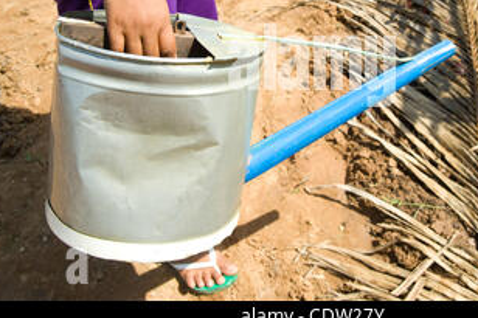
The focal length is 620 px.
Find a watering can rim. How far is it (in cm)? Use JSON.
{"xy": [162, 59], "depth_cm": 66.2}
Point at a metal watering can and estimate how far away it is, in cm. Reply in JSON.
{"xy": [173, 135], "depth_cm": 70.7}
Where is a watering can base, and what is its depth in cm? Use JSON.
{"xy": [134, 247], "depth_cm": 75.0}
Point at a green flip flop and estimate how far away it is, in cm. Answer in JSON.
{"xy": [208, 266], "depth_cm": 119.1}
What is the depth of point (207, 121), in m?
0.71
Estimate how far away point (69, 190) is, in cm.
74.6
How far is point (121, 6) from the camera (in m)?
0.76
